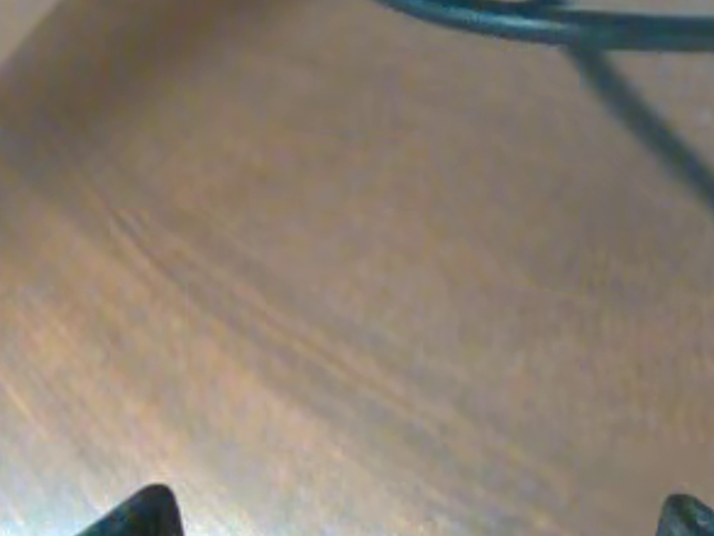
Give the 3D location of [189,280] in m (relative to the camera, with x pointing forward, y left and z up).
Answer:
(0.447, 0.091, -0.007)

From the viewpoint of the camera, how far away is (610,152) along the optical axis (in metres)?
0.338

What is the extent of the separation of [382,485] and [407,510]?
0.016 m

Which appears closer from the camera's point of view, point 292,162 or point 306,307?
point 306,307

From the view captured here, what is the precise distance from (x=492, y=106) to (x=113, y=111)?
321mm

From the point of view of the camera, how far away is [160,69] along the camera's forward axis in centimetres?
59.0

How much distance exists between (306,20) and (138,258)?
18.7 cm

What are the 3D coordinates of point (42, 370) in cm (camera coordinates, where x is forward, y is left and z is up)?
(47.6, 18.1, -5.9)

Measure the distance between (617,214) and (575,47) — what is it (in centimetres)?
10.3

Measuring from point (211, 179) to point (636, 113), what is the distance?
0.838ft

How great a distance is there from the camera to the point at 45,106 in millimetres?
662

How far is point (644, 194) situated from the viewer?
0.319 m

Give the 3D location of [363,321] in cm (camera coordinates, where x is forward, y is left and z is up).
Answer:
(36.6, -0.4, -2.4)

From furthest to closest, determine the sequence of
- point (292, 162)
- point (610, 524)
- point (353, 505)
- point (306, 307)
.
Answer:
1. point (292, 162)
2. point (306, 307)
3. point (353, 505)
4. point (610, 524)

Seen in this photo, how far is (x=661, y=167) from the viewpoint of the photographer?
12.64 inches

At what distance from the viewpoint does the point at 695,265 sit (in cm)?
29.1

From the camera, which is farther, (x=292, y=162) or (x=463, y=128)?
(x=292, y=162)

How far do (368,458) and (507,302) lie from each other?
86 millimetres

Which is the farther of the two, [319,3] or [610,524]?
[319,3]

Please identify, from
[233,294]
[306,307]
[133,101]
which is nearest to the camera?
[306,307]

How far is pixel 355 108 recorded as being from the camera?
447 mm

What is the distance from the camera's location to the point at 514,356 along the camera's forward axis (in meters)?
0.315

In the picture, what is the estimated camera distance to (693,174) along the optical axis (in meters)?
0.311
